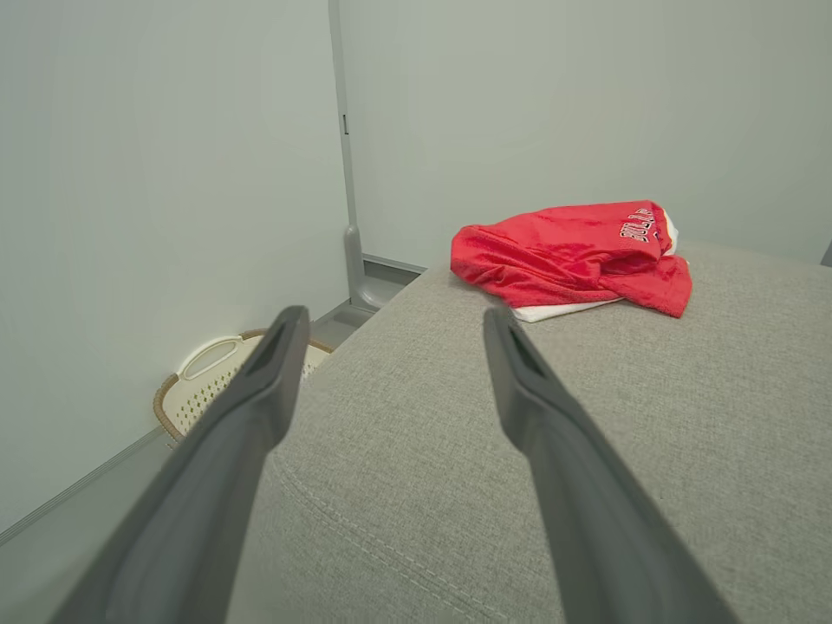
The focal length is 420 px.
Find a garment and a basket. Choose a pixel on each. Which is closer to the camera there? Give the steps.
Garment: at (573, 256), depth ~ 39.7 cm
Basket: at (209, 380), depth ~ 67.8 cm
Comparison: 39.7 < 67.8
Answer: garment
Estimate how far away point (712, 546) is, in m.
0.202
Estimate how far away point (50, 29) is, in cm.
41.7
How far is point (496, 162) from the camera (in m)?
0.869
